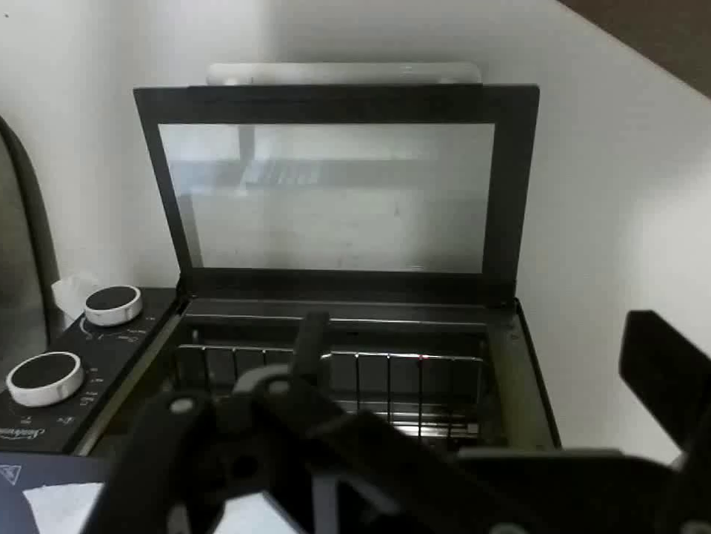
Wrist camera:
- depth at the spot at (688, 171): 16 in
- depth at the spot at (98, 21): 17 in
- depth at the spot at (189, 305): 18 in
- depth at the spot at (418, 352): 16 in
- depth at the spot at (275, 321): 18 in
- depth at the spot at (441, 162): 16 in
